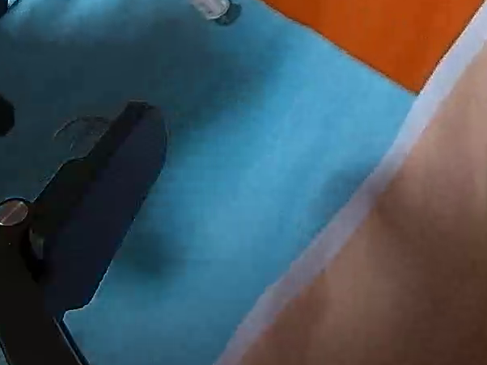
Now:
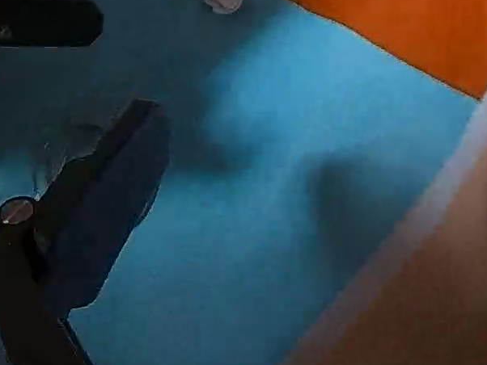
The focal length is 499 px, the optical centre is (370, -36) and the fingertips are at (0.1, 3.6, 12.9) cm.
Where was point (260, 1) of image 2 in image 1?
[245, 7]
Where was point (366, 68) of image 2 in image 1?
[328, 67]
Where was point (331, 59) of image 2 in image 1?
[300, 60]
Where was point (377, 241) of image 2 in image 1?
[327, 221]
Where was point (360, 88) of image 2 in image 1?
[322, 85]
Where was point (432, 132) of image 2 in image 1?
[377, 124]
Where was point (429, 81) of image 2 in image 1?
[378, 77]
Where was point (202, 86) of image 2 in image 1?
[192, 87]
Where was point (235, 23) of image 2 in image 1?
[221, 28]
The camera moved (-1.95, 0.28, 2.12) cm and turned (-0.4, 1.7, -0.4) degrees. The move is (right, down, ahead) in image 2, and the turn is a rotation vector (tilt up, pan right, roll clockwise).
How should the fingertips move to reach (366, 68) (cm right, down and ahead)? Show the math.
Same point in image 1: (328, 67)
Lens distortion: small
With the camera's turn undone = (328, 67) rotated by (0.4, -1.7, 0.4) degrees = (312, 63)
Shift in x = 312 − 366 = -54 px
Pixels from centre = 312 − 370 = -58 px
Depth = (focal length × move right − pixels from centre × move ahead) ÷ shift = (499 × (-1.95) − (-58) × 2.12) ÷ (-54) = (-973.05 − (-122.96)) ÷ (-54) = -850.09 ÷ (-54) = 15.7 cm
Right of the camera = (x − centre x) × depth ÷ focal length = (366 − 370) × 15.7 ÷ 499 = -0.1 cm
Down from the camera = (y − centre y) × depth ÷ focal length = (68 − (-36)) × 15.7 ÷ 499 = 3.3 cm
From the fingertips = (right, down, depth) − fingertips = (-0.1, 3.3, 15.7) − (0.1, 3.6, 12.9) = (-0.2, -0.3, 2.8) cm
Would the fingertips close on that exact spot? no
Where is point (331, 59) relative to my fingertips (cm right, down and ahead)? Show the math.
Same point in image 1: (300, 60)
Lens distortion: small
With the camera's turn undone = (300, 60) rotated by (0.4, -1.7, 0.4) degrees = (284, 56)
Shift in x = 284 − 331 = -47 px
Pixels from centre = 284 − 370 = -86 px
Depth = (focal length × move right − pixels from centre × move ahead) ÷ shift = (499 × (-1.95) − (-86) × 2.12) ÷ (-47) = (-973.05 − (-182.32)) ÷ (-47) = -790.73 ÷ (-47) = 16.8 cm
Right of the camera = (x − centre x) × depth ÷ focal length = (331 − 370) × 16.8 ÷ 499 = -1.3 cm
Down from the camera = (y − centre y) × depth ÷ focal length = (59 − (-36)) × 16.8 ÷ 499 = 3.2 cm
From the fingertips = (right, down, depth) − fingertips = (-1.3, 3.2, 16.8) − (0.1, 3.6, 12.9) = (-1.4, -0.4, 3.9) cm
Would the fingertips close on that exact spot? no
